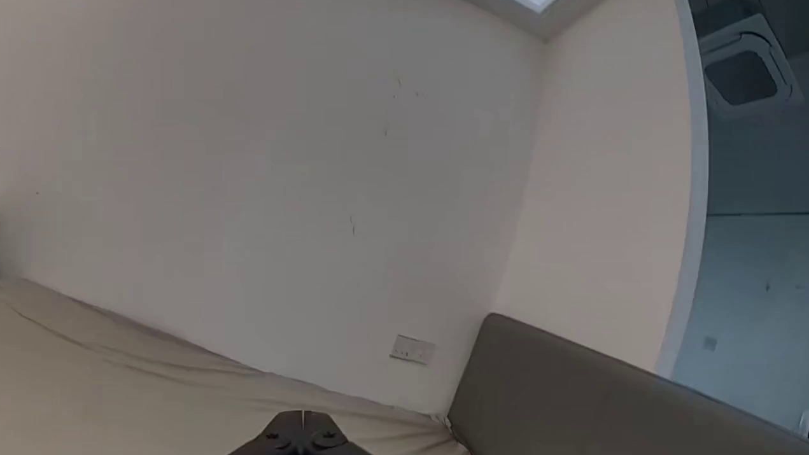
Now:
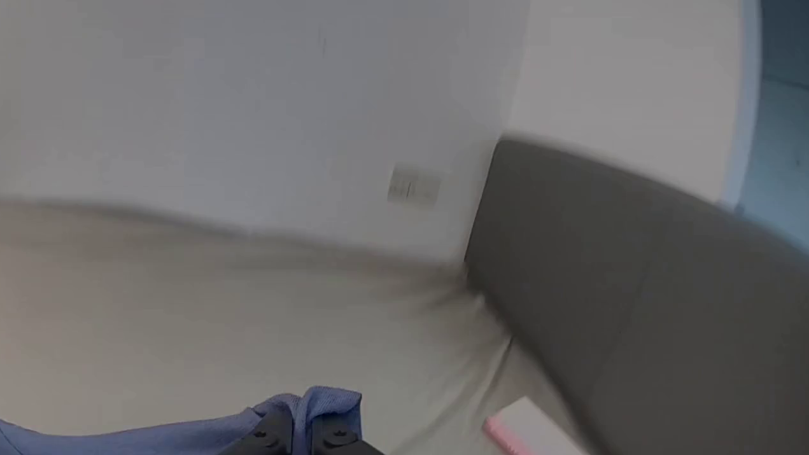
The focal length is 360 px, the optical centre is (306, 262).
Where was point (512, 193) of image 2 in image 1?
[494, 361]
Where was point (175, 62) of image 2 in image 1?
[228, 214]
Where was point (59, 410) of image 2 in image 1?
out of view
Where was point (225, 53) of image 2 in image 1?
[273, 217]
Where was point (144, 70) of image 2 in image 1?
[200, 214]
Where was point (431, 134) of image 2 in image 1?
[430, 308]
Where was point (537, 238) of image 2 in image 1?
[511, 401]
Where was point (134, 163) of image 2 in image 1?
[174, 293]
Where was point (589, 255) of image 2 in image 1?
[551, 415]
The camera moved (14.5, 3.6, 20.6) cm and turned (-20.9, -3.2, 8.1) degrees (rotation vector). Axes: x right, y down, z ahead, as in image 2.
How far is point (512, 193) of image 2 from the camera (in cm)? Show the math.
Same point in image 1: (494, 361)
Lens distortion: too large to triangulate
Estimated depth ~ 96.9 cm
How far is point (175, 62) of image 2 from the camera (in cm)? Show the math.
Same point in image 1: (228, 214)
Lens distortion: too large to triangulate
Estimated depth ~ 100.6 cm
